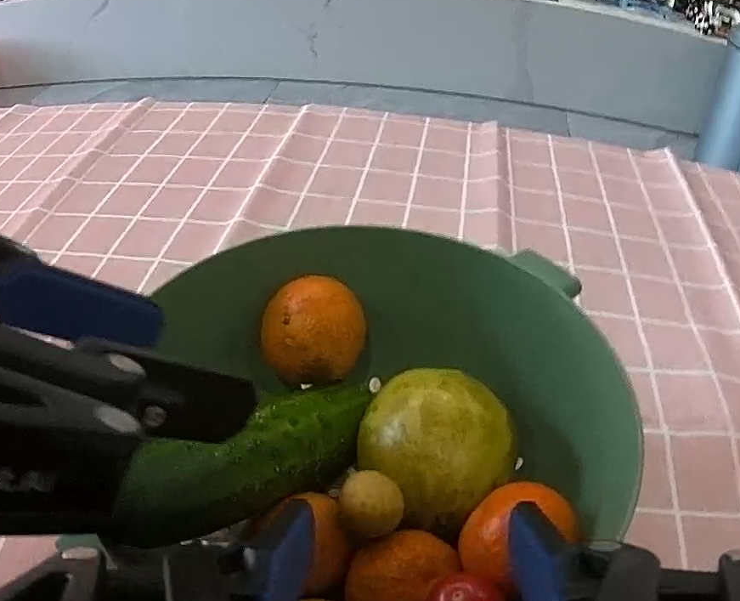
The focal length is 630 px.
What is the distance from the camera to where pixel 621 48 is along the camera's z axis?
1492mm

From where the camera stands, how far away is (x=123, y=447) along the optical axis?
87 mm

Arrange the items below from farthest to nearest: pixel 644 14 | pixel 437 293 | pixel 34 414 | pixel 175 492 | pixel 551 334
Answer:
pixel 644 14
pixel 437 293
pixel 551 334
pixel 175 492
pixel 34 414

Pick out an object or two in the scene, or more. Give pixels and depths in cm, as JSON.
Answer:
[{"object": "green plastic colander", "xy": [602, 376], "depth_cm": 22.4}]

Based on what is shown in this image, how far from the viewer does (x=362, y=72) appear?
66.35 inches

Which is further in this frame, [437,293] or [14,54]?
[14,54]

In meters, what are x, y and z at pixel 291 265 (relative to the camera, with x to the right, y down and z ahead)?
(-0.035, -0.016, 0.280)

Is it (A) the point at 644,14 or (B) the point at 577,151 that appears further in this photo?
(A) the point at 644,14

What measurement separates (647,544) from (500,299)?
0.416 ft

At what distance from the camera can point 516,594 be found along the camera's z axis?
18.1cm

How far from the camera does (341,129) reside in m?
0.55

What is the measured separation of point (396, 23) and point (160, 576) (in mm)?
1681

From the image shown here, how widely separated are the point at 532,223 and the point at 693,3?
155.4cm

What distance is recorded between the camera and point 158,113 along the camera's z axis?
580mm

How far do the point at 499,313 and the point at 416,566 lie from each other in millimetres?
117

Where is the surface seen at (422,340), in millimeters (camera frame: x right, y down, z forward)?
(24, 18, 292)

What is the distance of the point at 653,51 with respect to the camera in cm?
147.5

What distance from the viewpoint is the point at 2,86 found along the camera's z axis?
6.000 feet
